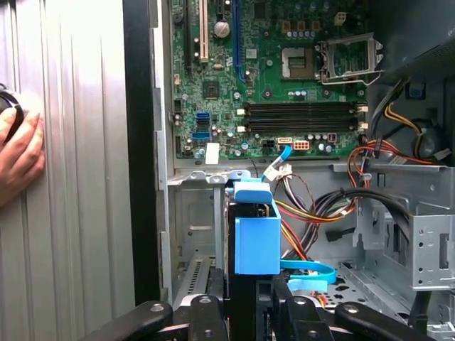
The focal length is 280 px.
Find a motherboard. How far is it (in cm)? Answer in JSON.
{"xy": [272, 74], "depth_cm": 35.8}
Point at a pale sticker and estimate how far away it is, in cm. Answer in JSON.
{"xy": [212, 153], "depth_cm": 30.3}
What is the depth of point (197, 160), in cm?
36.9
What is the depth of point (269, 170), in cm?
31.3
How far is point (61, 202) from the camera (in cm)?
38.6
